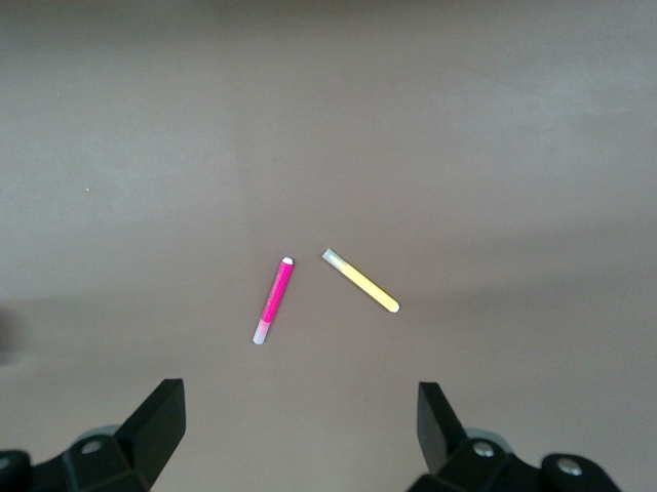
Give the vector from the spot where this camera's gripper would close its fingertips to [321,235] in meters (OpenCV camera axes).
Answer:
(-0.002, -0.077, 0.398)

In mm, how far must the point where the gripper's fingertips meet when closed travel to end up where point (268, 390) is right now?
469

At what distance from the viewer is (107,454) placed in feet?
0.343

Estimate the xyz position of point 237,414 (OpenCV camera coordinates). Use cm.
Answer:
(-14.3, 25.6, 60.5)

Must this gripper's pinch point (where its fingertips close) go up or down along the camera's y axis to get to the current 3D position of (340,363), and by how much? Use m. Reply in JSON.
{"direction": "down", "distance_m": 0.113}

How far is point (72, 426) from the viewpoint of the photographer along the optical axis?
0.611 m

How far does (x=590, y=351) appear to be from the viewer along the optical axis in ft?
1.913

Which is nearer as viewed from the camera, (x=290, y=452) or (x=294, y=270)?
(x=294, y=270)

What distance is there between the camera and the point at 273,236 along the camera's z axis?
562 mm

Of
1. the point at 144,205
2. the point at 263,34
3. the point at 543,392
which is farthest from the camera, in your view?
the point at 543,392

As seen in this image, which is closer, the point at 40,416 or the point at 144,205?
the point at 144,205

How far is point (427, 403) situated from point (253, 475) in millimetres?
596

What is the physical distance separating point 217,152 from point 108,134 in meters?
0.152

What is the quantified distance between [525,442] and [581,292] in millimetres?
247

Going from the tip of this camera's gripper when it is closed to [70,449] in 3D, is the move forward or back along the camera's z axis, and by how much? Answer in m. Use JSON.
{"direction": "back", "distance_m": 0.058}

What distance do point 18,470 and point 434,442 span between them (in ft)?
0.372

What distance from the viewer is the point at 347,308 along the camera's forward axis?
1.895 feet

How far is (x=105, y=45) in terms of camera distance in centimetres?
52.4

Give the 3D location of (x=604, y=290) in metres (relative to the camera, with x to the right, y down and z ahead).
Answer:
(0.395, 0.062, 0.569)

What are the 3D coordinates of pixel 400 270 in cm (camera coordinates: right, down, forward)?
(10.0, 3.2, 56.8)

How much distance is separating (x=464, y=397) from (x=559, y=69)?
18.95 inches

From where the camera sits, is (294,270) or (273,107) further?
(294,270)

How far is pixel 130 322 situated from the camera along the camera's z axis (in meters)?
0.584

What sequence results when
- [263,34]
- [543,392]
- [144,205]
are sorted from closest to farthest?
[263,34], [144,205], [543,392]

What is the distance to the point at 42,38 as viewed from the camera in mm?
523

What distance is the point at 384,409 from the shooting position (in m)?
0.601

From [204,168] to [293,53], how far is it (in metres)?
0.195
